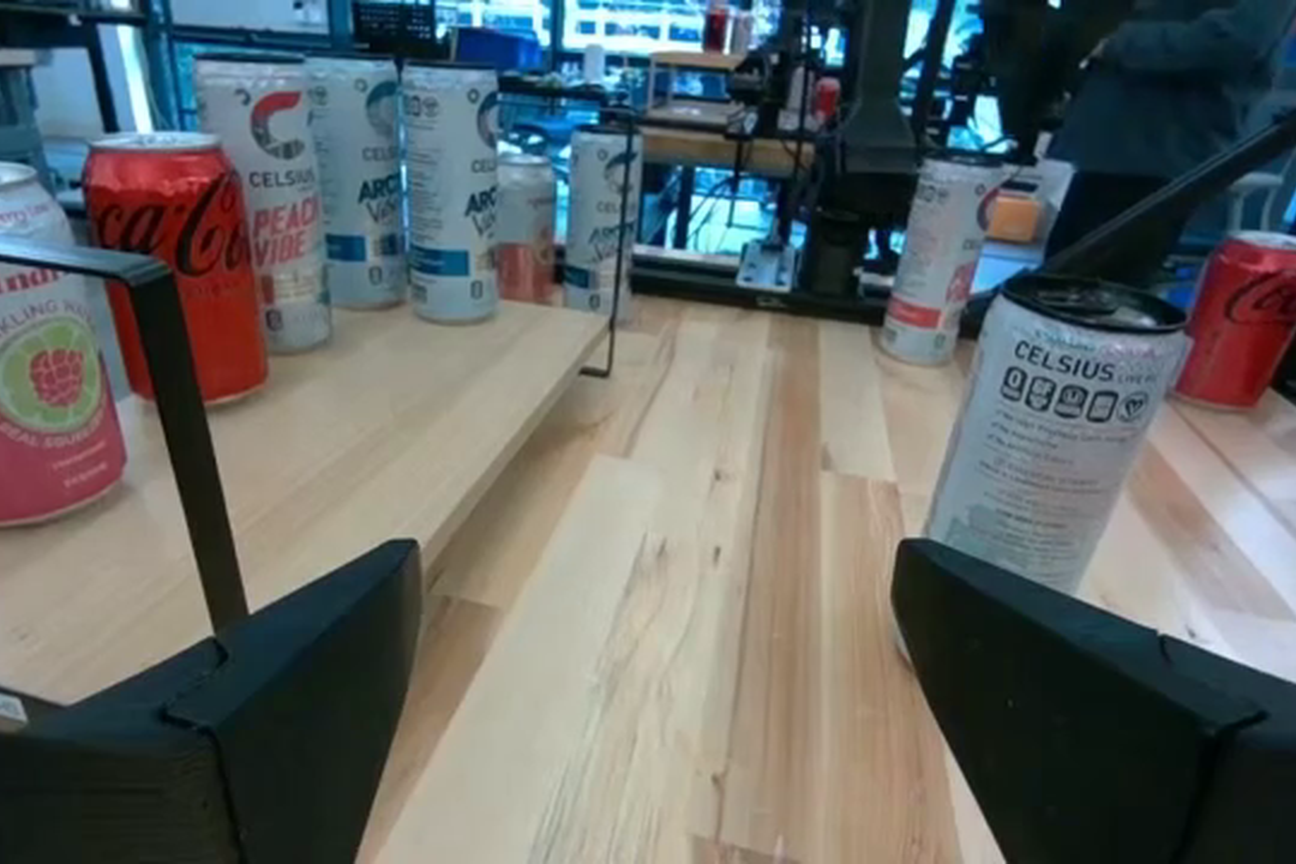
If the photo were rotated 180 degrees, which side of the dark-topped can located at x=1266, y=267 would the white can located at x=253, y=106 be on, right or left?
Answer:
right
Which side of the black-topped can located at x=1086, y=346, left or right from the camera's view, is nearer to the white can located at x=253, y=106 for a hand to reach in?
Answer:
left
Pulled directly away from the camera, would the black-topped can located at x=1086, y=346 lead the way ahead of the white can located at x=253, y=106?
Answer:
no
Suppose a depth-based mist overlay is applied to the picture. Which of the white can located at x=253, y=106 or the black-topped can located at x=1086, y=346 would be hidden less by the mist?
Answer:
the black-topped can
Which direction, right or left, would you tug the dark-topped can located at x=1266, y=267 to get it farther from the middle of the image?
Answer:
right
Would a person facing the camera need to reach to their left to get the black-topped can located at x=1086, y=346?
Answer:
yes
